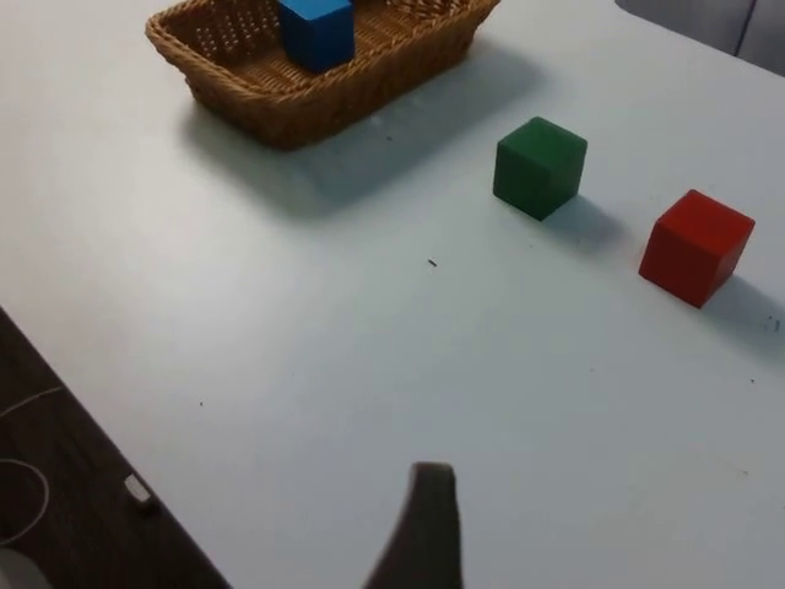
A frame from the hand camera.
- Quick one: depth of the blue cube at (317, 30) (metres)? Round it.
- about 0.67 metres
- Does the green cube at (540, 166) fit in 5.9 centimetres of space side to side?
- no
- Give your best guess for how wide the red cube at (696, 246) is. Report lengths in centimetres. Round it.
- about 7 centimetres
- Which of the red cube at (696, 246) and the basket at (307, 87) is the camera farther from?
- the basket
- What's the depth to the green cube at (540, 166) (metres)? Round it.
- about 0.55 metres
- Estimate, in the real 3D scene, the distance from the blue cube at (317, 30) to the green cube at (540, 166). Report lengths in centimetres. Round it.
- about 26 centimetres
